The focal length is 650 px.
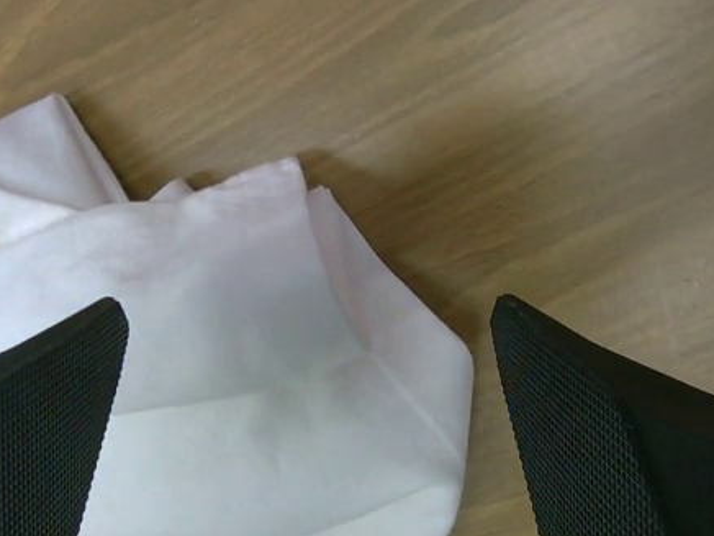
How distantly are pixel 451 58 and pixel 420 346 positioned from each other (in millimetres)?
93

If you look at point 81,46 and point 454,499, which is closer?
point 454,499

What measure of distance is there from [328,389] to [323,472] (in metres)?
0.026

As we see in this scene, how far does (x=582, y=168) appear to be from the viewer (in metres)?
0.205

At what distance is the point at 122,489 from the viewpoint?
0.677ft

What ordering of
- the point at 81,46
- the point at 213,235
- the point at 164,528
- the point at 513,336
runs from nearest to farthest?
the point at 513,336
the point at 213,235
the point at 164,528
the point at 81,46

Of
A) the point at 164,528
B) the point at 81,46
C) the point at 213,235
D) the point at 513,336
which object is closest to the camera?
the point at 513,336

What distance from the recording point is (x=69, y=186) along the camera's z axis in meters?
0.212

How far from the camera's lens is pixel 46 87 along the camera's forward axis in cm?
24.0

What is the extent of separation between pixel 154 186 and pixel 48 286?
6.4 centimetres

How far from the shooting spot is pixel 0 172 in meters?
0.210

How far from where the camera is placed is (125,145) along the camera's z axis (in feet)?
0.779

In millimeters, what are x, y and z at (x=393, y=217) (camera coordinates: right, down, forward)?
(12, -18, 221)

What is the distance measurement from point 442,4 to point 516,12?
0.023m

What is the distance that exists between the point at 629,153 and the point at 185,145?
0.151 meters

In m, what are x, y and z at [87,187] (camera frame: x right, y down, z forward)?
(-0.093, -0.027, 0.215)

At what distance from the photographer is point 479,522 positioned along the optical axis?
0.239 meters

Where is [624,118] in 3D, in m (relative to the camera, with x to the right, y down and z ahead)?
(0.083, -0.046, 0.199)

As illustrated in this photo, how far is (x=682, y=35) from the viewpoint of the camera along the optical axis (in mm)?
191

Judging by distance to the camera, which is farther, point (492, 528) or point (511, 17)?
point (492, 528)

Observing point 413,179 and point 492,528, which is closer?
point 413,179

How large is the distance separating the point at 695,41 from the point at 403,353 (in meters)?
0.129

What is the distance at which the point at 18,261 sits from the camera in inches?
7.67
